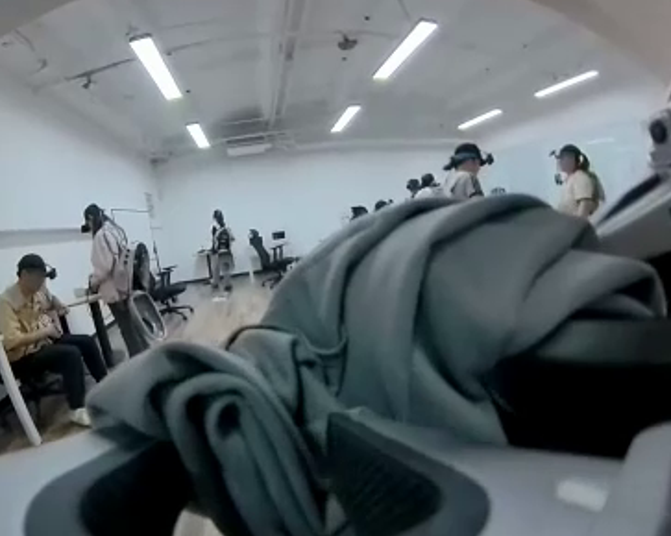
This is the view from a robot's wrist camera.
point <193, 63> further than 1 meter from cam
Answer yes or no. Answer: yes
